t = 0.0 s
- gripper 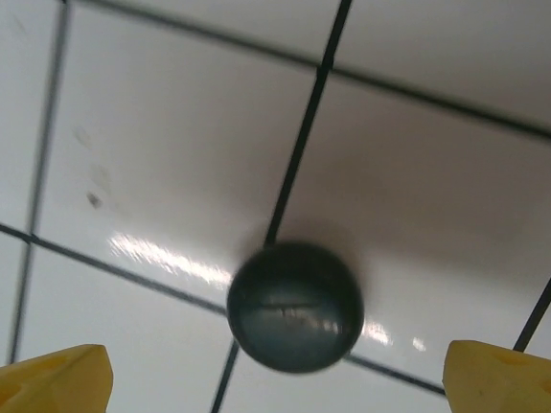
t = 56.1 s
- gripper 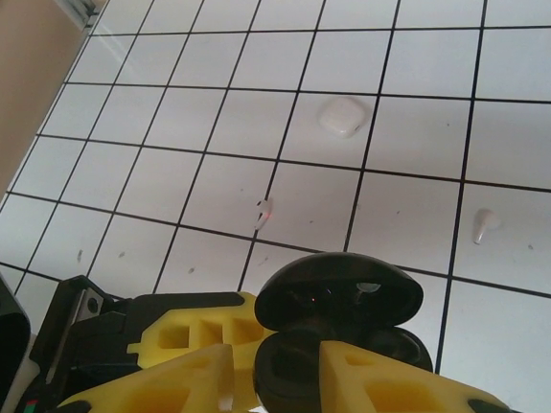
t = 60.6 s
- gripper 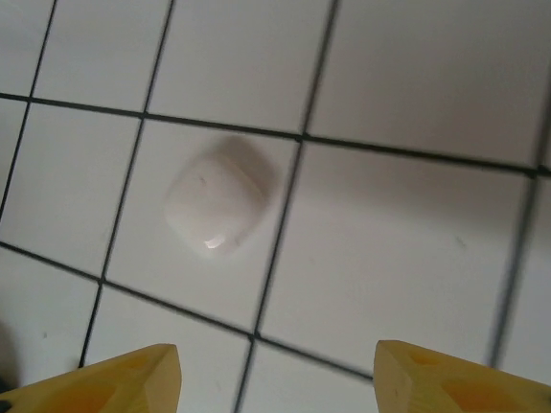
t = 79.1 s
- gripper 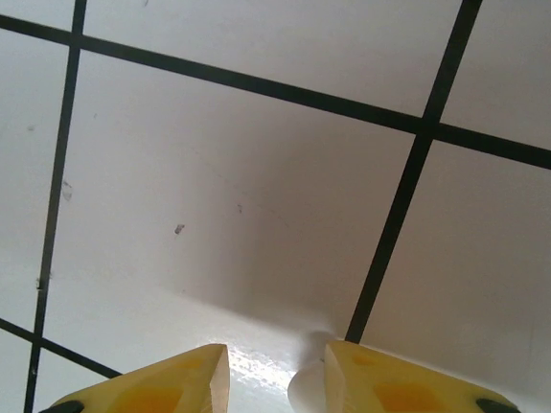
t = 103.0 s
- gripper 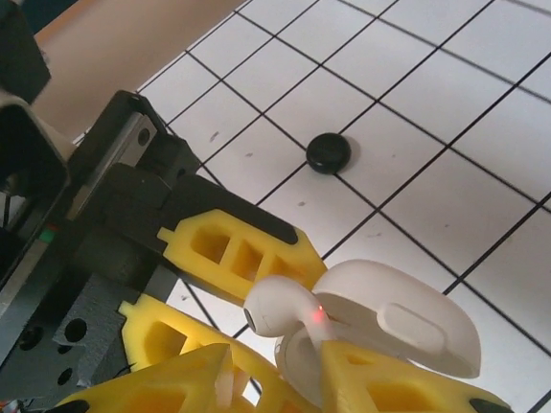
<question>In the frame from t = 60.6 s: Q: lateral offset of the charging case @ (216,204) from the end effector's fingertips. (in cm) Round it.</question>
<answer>I'd say 3 cm left.</answer>
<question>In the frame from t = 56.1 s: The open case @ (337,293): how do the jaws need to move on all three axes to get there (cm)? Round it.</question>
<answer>2 cm right, 1 cm up and 2 cm forward, gripper frame.</answer>
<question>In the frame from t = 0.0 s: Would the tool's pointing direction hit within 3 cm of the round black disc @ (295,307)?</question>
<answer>yep</answer>
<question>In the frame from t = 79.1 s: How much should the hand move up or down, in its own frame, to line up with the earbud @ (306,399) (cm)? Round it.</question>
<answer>Approximately 2 cm down.</answer>
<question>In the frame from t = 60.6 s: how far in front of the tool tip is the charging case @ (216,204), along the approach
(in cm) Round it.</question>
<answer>About 10 cm, forward only.</answer>
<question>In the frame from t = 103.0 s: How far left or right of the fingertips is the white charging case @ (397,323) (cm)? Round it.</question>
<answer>Just about 3 cm right.</answer>
